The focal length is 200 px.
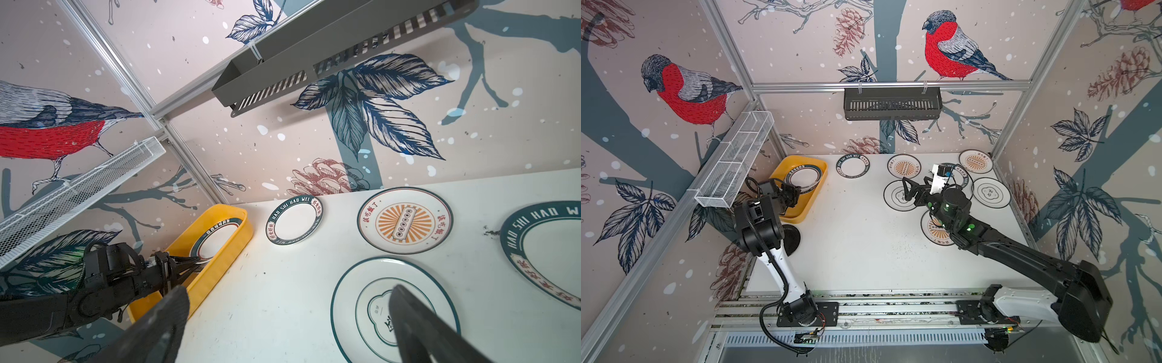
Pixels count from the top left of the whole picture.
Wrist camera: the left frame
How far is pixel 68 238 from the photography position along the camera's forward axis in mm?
506

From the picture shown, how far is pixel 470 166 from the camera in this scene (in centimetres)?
45.5

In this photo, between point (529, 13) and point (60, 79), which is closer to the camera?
point (529, 13)

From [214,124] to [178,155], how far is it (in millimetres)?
214

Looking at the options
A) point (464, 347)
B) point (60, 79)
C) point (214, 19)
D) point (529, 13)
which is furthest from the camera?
point (60, 79)

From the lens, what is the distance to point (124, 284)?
435 millimetres

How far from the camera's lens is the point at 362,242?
0.45 m

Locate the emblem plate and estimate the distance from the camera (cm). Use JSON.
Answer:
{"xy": [361, 298], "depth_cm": 36.3}

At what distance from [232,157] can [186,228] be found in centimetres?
30.6

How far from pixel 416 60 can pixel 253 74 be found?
1.023 feet

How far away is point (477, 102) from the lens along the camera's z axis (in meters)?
0.39

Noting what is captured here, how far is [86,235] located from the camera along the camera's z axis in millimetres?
532

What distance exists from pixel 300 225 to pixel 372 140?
28.6cm

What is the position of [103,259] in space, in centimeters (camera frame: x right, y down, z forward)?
(-38.4, 15.8, 42.1)

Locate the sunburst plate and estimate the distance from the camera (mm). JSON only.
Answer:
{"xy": [406, 221], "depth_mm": 438}

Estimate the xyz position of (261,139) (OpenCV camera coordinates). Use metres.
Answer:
(-0.086, -0.113, 0.631)

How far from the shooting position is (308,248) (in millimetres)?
503

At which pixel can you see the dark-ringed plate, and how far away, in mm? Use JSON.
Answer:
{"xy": [294, 221], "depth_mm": 602}

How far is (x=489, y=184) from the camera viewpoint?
423 millimetres

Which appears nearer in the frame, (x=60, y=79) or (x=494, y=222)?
(x=494, y=222)
